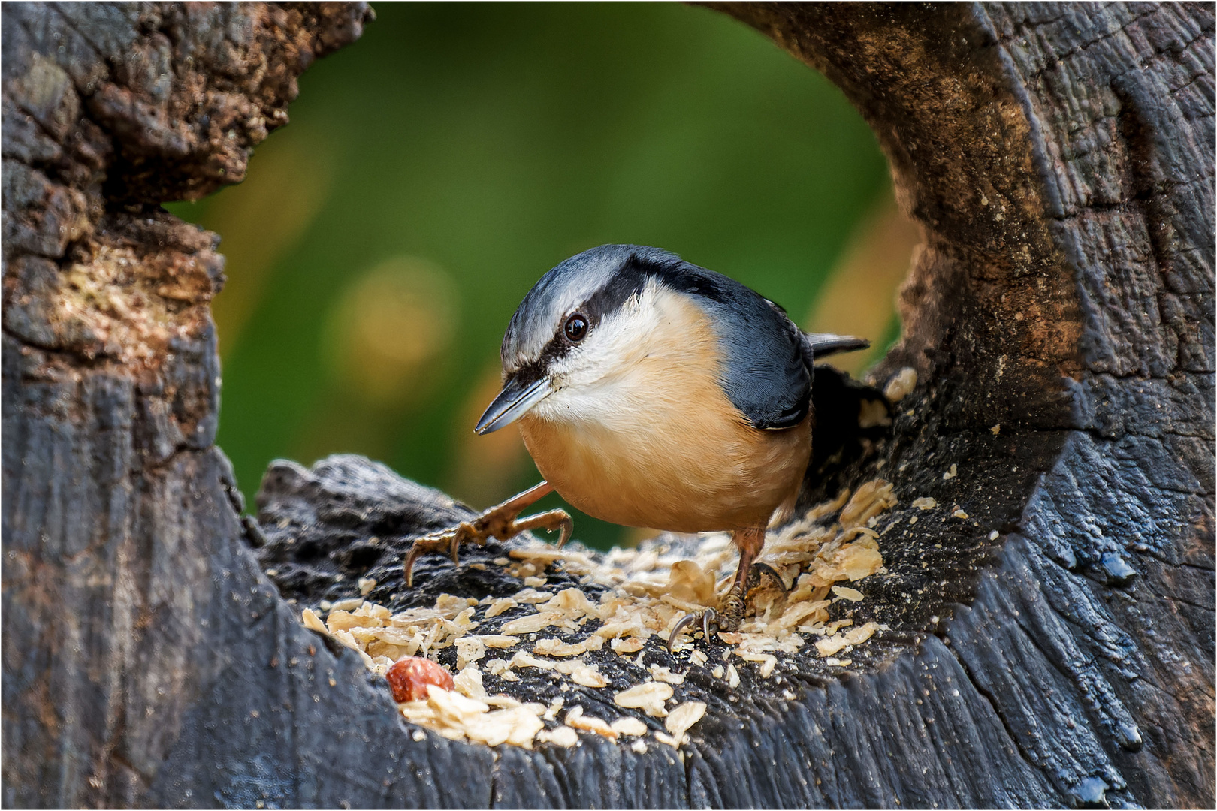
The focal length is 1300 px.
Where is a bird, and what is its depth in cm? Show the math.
Pixel: (656, 408)
Edges: (499, 394), (813, 420)
Size in pixels = √((813 - 499)² + (420 - 394)²) = 315 px
True size ≈ 4.8 cm
Distance from the camera = focal length × true size / size in pixels = 1300 × 4.8 / 315 = 19.8 cm
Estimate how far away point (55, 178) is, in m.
0.14
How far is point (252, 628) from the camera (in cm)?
14.1
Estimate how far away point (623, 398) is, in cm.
19.2
